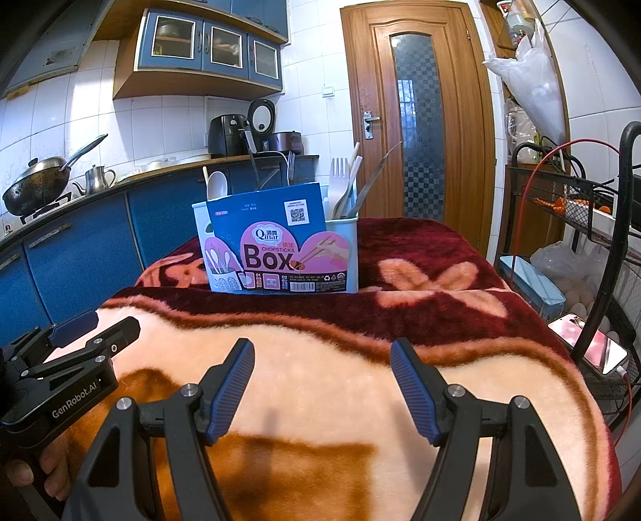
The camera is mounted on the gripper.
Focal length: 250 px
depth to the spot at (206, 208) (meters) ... 0.249
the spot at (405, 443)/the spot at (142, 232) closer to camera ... spot at (405, 443)
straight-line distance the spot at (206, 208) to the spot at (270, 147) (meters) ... 1.322
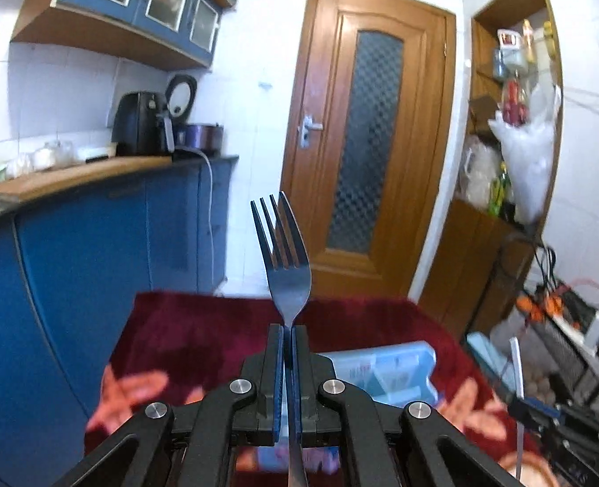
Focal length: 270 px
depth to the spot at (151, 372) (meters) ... 0.290
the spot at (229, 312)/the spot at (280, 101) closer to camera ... spot at (229, 312)
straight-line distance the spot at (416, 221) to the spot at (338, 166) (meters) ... 0.536
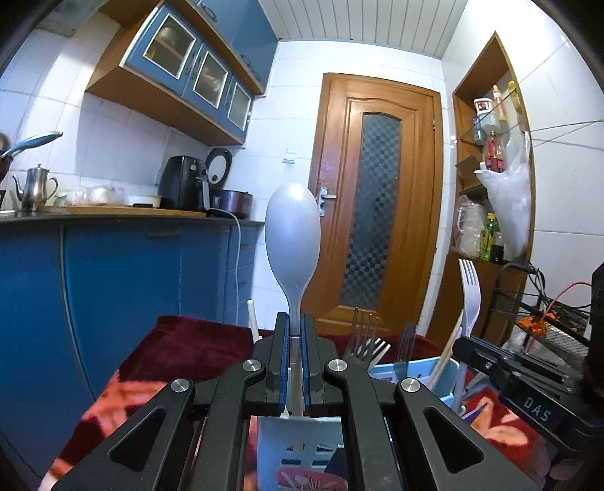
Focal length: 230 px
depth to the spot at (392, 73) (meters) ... 1.187
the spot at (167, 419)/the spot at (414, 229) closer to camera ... spot at (167, 419)
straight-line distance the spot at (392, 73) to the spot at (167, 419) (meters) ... 1.938
